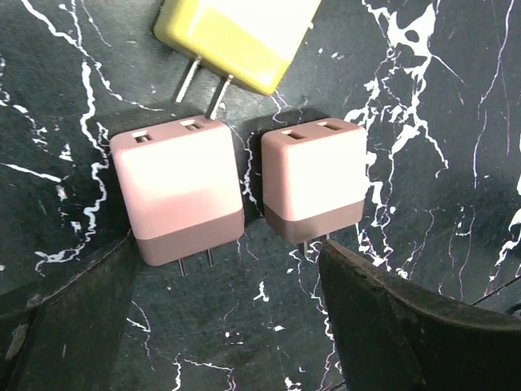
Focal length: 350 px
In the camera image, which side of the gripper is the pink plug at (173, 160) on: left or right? left
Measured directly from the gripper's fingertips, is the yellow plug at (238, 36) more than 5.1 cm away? yes
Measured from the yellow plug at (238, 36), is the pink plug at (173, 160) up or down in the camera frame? down
